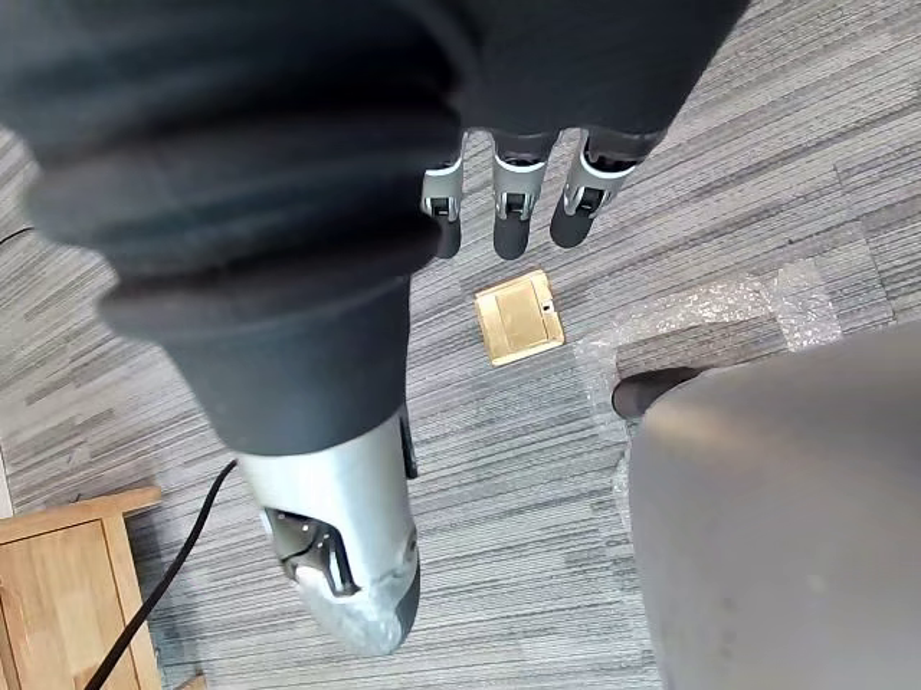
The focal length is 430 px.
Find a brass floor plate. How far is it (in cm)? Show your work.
Location: (518, 318)
Edges: (506, 282), (530, 355)
Size in the image = sqrt((530 - 506)**2 + (355 - 282)**2) = 77 px
Real size ~ 11.3 cm
Distance = focal length * real size / size in the image = 430 * 11.3 / 77 = 63.1 cm
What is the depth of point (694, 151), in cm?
57.6
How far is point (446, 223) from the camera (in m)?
0.145
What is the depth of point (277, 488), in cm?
7.1
